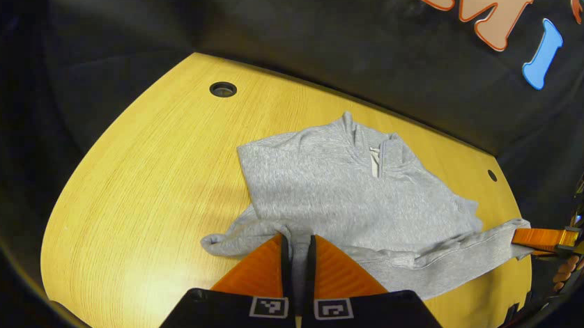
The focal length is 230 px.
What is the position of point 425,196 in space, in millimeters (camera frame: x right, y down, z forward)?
(217, 66, 316)

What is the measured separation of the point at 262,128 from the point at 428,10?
0.381 metres

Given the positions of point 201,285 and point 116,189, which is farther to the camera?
point 116,189

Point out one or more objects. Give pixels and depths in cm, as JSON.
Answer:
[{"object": "yellow wooden table", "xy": [150, 183], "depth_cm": 24.4}, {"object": "grey zip-neck sweatshirt", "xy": [345, 190], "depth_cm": 29.0}]

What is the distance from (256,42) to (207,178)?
0.325m

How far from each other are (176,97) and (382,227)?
41.5cm

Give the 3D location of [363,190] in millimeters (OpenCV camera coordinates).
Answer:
(100, 44, 301)

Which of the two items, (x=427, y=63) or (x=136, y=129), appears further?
(x=427, y=63)

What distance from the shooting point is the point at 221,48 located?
405 millimetres

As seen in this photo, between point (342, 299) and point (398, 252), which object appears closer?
point (342, 299)

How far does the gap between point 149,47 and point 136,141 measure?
24.1 cm

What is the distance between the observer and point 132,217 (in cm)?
20.8

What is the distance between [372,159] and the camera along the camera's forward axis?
1.200 ft

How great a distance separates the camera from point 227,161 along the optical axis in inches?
11.83

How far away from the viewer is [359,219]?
259 mm

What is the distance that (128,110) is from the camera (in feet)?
0.989

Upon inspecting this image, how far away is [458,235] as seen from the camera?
0.283 meters

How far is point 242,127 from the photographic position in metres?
0.352
